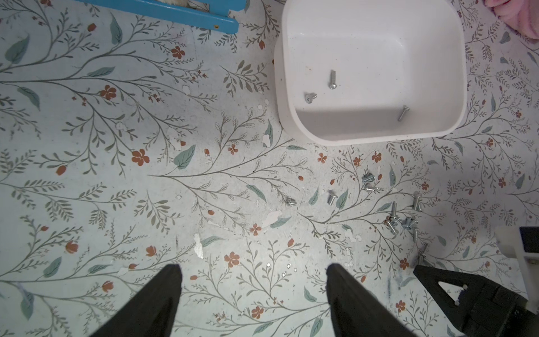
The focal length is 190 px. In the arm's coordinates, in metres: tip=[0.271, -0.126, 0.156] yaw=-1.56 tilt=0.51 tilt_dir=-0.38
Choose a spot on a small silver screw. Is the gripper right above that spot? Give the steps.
Small silver screw: at (309, 96)
Where the gripper would land: (233, 209)
Offset right in the image ≈ 0.103 m
Offset up in the image ≈ 0.141 m
Image right, in the arm's axes = (cos(yaw), sin(yaw)) = (cos(-1.56), sin(-1.56)) = (0.011, -1.000)
Image up, in the arm's axes = (-sin(yaw), cos(yaw)) = (1.000, 0.011)
Move = offset right × image right + offset up × image up = 0.103 × (0.011, -1.000) + 0.141 × (1.000, 0.011) = (0.142, -0.101) m
Goal = tip + move = (0.271, -0.126) + (0.142, -0.101) = (0.413, -0.227) m
Distance to move = √(0.142² + (-0.101)²) = 0.174 m
Lined up (within 0.02 m)? 0.174 ≥ 0.02, so no
